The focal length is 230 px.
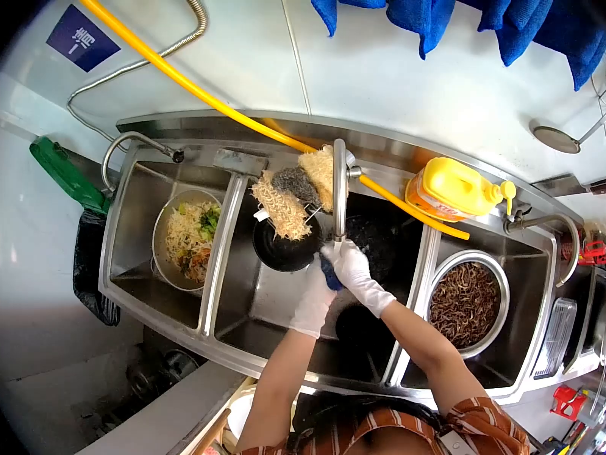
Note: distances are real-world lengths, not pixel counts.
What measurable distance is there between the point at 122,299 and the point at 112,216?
29.9 centimetres

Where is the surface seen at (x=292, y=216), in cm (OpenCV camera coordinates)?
(-1.8, -1.8, 41.0)

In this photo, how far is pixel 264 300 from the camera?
0.80 m

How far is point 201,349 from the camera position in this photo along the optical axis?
1.773 ft

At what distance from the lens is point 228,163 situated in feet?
1.85

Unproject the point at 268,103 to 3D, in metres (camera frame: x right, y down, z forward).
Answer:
(-0.082, -0.287, 0.480)

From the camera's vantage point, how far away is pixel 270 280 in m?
0.81

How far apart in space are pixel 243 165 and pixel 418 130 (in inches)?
16.00

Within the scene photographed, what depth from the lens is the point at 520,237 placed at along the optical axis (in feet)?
1.46

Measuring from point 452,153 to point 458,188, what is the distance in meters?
0.14

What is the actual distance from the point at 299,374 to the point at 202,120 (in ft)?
2.31

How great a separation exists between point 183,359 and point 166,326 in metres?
0.85

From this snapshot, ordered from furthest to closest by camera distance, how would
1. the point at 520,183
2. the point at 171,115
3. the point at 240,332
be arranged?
the point at 240,332 > the point at 171,115 > the point at 520,183

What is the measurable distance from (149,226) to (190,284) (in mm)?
286

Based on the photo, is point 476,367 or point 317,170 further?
point 476,367

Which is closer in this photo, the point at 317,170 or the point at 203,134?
the point at 317,170

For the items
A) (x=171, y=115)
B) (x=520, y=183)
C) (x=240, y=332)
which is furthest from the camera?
(x=240, y=332)

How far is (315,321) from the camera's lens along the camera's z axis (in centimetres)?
40.9

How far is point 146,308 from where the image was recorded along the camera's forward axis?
0.58 meters

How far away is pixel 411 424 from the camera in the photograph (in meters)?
0.17

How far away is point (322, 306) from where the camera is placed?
432 mm

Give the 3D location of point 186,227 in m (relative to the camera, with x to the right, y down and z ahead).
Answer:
(-0.469, -0.006, 0.858)
